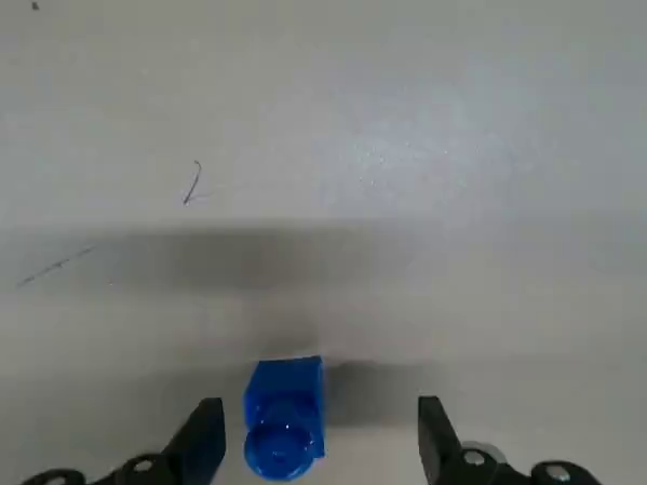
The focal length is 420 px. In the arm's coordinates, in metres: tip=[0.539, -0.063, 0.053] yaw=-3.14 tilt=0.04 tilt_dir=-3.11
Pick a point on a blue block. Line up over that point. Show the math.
Blue block: at (283, 416)
Spot straight below the gripper: (324, 388)
Gap right in the image ≈ -0.015 m
Gap up in the image ≈ -0.001 m
Image right, in the arm's axes = (cos(yaw), sin(yaw)) = (cos(-3.14), sin(-3.14)) = (-1.000, -0.002)
Image up, in the arm's axes = (-sin(yaw), cos(yaw)) = (0.002, -1.000)
Move = gap right × image right + gap up × image up = -0.015 × (-1.000, -0.002) + (-0.001) × (0.002, -1.000) = (0.015, 0.001) m
New position = tip + move = (0.539, -0.063) + (0.015, 0.001) = (0.554, -0.062) m
Distance to move = √(0.015² + 0.001²) = 0.015 m
Lined up to begin with (within 0.02 m)? 0.015 < 0.02, so yes
